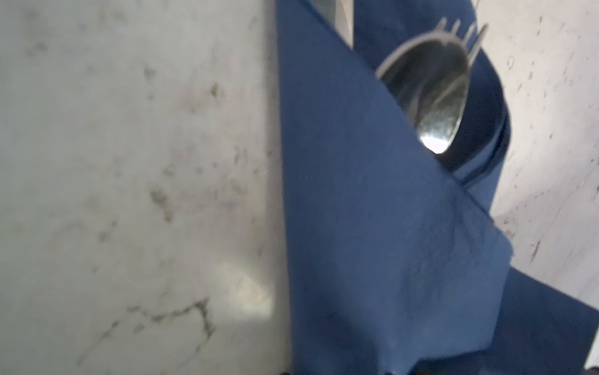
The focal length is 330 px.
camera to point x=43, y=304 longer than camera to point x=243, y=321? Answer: No
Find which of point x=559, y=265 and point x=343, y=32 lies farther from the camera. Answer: Point x=559, y=265
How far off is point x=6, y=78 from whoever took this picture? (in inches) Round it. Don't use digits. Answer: Two inches
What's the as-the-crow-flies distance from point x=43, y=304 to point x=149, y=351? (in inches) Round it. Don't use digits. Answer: One inch
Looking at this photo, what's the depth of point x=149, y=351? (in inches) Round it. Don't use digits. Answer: Three inches
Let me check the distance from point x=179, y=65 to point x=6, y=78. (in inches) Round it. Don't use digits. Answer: One inch
